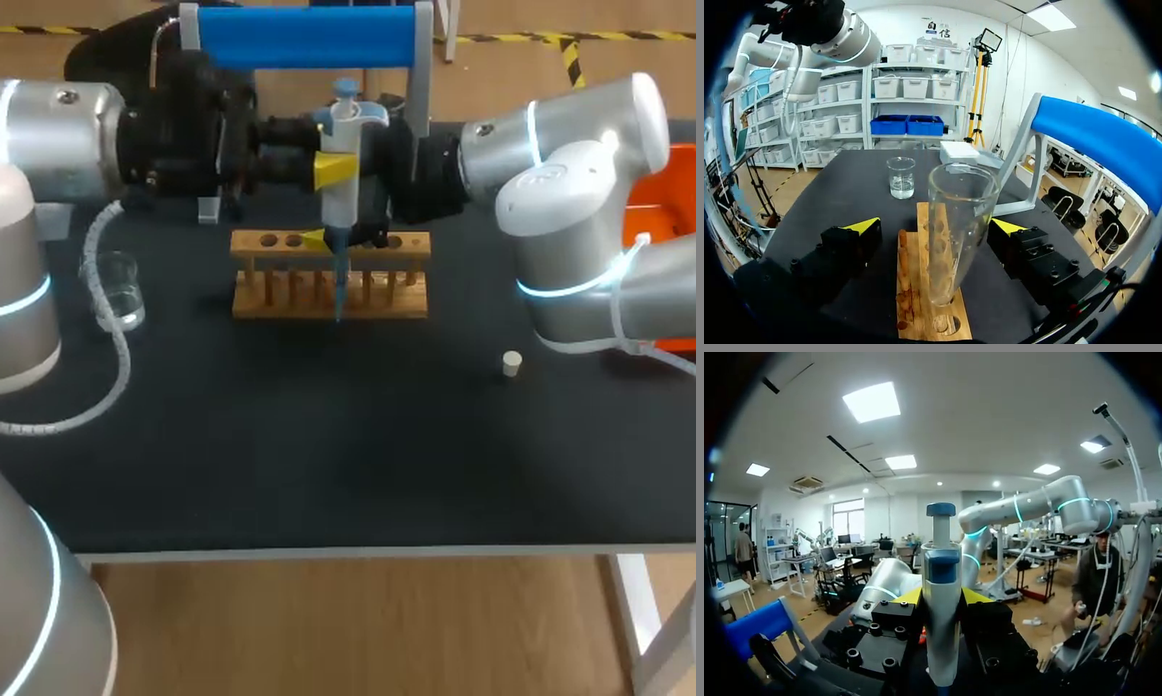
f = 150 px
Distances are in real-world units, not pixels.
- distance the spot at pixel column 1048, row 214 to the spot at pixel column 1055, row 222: 0.03 meters
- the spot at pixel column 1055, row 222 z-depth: 0.28 meters
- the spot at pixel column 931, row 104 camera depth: 2.09 meters
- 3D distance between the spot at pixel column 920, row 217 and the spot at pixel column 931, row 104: 2.14 meters
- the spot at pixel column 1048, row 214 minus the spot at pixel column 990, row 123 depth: -2.01 meters
